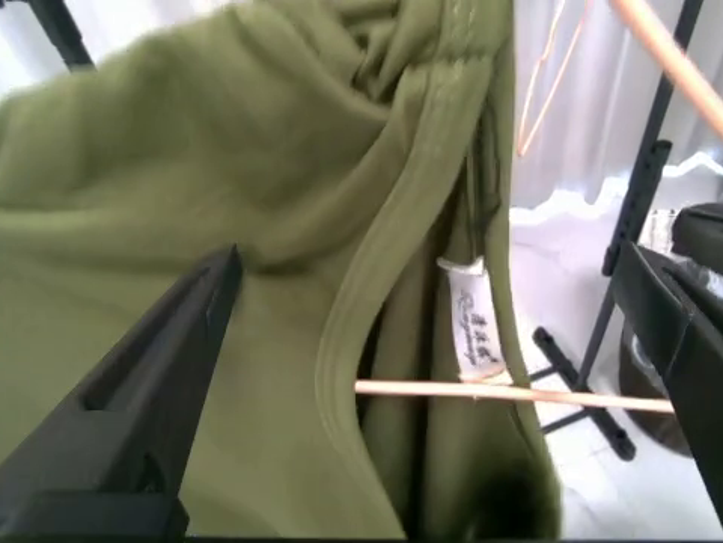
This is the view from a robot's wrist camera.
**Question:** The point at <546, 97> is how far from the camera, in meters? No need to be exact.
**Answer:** approximately 1.4 metres

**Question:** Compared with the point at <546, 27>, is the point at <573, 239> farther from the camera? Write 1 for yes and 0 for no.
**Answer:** 1

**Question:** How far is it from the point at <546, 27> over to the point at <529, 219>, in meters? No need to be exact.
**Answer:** approximately 0.7 metres

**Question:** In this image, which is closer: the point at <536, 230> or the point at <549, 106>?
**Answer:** the point at <549, 106>

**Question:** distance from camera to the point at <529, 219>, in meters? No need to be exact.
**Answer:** approximately 1.7 metres

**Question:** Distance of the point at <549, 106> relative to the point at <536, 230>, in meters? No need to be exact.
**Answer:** approximately 0.4 metres

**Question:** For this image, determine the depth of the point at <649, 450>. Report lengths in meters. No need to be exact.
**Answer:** approximately 1.1 metres

